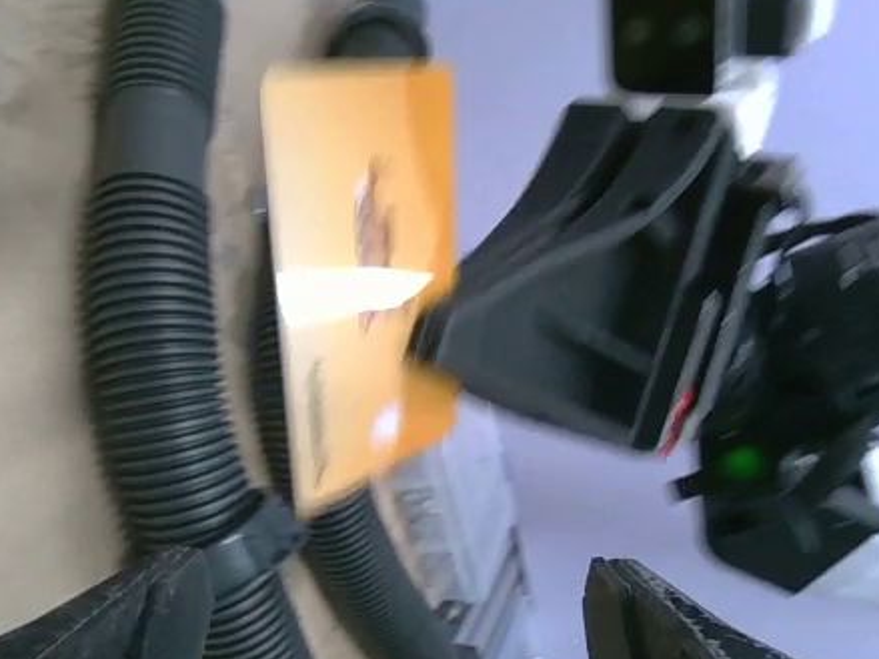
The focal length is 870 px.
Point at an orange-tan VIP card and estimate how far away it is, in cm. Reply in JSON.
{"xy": [359, 119], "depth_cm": 17.0}
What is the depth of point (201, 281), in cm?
32.9
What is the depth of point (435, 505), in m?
0.613
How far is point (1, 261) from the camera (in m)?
0.298
